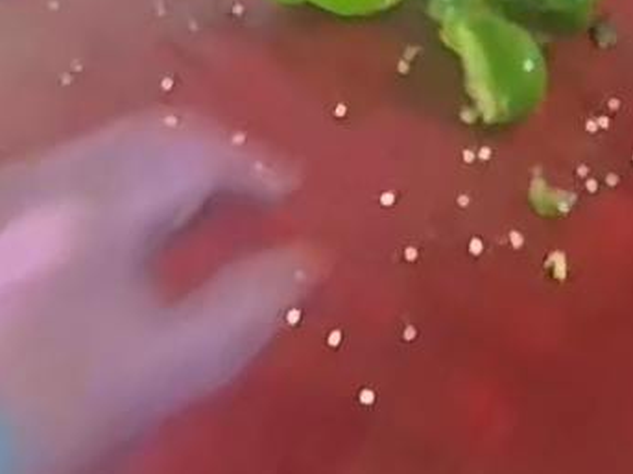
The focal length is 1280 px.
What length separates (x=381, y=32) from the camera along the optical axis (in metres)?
0.55

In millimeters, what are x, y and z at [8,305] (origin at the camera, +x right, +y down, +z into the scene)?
(-73, 16, 323)

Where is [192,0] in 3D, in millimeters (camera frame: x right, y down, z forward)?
(-55, -107, 590)

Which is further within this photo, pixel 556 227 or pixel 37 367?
pixel 556 227

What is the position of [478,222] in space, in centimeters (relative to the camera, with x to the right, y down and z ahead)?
(5.9, -0.5, 46.3)

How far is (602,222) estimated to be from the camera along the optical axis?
0.46 meters

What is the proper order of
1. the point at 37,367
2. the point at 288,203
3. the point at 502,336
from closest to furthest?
the point at 37,367 < the point at 502,336 < the point at 288,203

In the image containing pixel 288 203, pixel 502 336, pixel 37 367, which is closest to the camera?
pixel 37 367

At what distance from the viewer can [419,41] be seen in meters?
0.54

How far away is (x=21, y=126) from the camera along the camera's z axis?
54.6 centimetres

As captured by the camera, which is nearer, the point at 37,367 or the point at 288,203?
the point at 37,367

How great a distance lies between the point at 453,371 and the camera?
1.393ft

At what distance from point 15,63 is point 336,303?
0.21m

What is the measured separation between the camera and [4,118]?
0.55m

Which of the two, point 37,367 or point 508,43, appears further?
point 508,43

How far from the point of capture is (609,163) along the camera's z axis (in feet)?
1.55

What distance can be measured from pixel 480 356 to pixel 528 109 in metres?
0.11

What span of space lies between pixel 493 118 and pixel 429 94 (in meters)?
0.04

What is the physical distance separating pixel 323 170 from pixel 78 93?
0.12 m

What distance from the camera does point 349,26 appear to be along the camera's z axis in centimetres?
55.8

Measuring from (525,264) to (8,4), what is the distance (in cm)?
29.4

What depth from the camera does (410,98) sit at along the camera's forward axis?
51.8 centimetres

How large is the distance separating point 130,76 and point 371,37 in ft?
0.34
